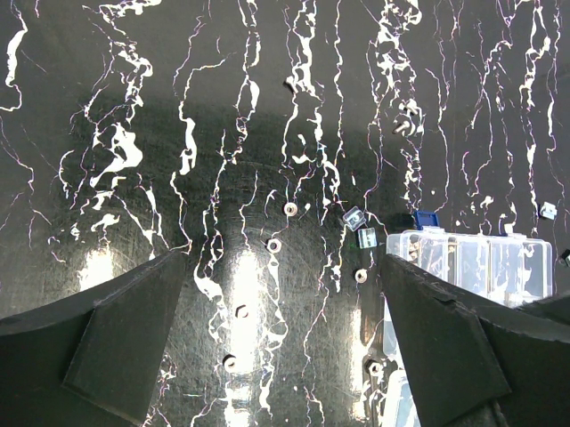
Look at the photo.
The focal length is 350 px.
Query: Can you tell how far the spot at pixel (126, 374) is from the camera?
A. 45.1 cm
B. 9.8 cm
C. 21.0 cm
D. 4.5 cm
Result: B
Query: The spot at pixel (352, 244) — depth?
A. 24.0 cm
B. 53.7 cm
C. 35.9 cm
Result: C
Query: Depth reading at the spot at pixel (268, 54)?
A. 34.4 cm
B. 75.5 cm
Result: A
Query: Let me know the depth of the spot at pixel (67, 88).
A. 41.6 cm
B. 28.7 cm
C. 19.8 cm
Result: B
Query: Is the spot at pixel (403, 223) at less than 29 cm from the camera?
A. No
B. Yes
Result: A
Query: How far is the spot at pixel (63, 72) from where the picture was taken?
A. 62.1 cm
B. 28.7 cm
C. 134.3 cm
D. 290.4 cm
Result: B
Query: How far back from the lens is the spot at pixel (177, 233)?
A. 14.1 cm
B. 30.7 cm
Result: B
